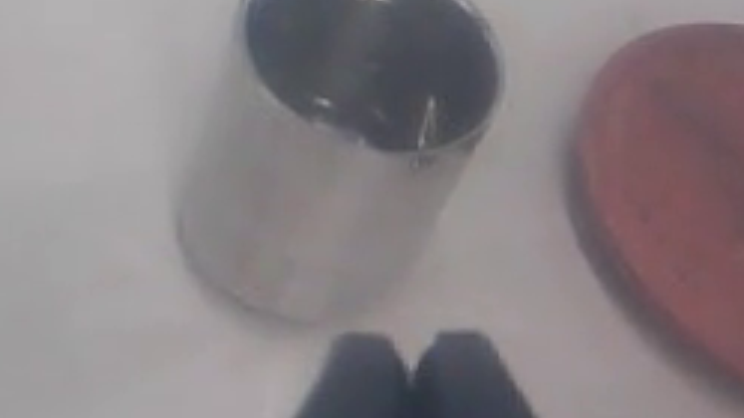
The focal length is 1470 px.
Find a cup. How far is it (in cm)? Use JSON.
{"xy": [357, 91], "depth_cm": 38.0}
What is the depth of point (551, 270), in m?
0.434
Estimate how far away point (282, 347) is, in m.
0.389
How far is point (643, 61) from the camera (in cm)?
48.2
